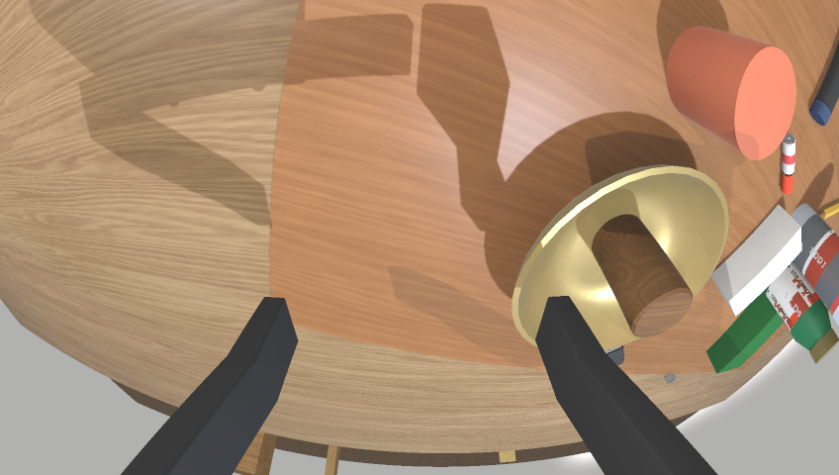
The battery, the plug: which is nearer to the fingertips? Use a full sentence.
Between the battery and the plug, the end effector is closest to the plug.
How far must I push the gripper forward so the fingertips line up with the block at x=745, y=334? (in inches) Use a full sentence.
Depth-wise, along the approach, the block at x=745, y=334 lies in front of the fingers by 1.6 in.
What's the left-right and up-down distance between where the gripper is pointing and the cylinder at x=640, y=276? (in inches) Use a full sentence.
To center the cylinder at x=640, y=276 on the tool axis, the gripper moves 3.6 in to the right and 0.5 in up.
How far apart sideways are the gripper tips and the block at x=759, y=259, and in what direction? (in inches) Use a full sentence.
Centering the tool tip on the block at x=759, y=259 calls for a sideways translation of 9.4 in to the right.
Give me the depth of the nut. (in inches) Use a full sentence.
Along the camera's viewing axis, the nut is 10.6 in out.
Is the nut on the gripper's right or left side? Use a full sentence.
In the photo, the nut is found to the right of the gripper.
how far forward must the claw go to be level with the bowl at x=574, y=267
(in inches) Use a full sentence.
In the pointing direction, the distance still to close between the jaws and the bowl is 1.9 in.
If I'm the end effector, what's the offset to the cylinder at x=731, y=90 from my fingertips? (in inches) Use a full sentence.
From the current fingertip position, the cylinder at x=731, y=90 is reached by moving 4.1 in to the right, 3.6 in up and 0.2 in back.
